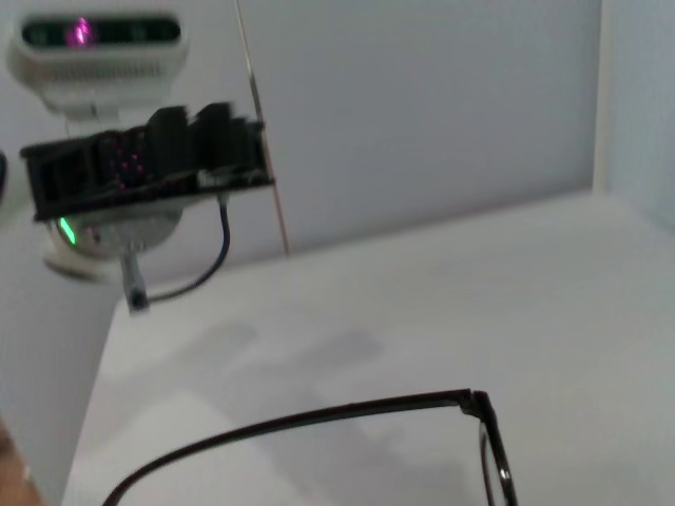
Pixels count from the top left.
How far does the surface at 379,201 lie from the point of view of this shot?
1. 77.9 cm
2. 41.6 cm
1.

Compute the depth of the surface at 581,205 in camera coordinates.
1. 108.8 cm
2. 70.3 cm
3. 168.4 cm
2.

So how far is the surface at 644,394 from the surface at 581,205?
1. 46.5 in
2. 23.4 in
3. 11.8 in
3.

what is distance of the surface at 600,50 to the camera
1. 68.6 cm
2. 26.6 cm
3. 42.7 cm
1.

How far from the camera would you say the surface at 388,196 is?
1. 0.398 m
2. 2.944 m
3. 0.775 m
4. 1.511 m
3.

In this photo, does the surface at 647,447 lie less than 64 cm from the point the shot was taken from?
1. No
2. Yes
2.

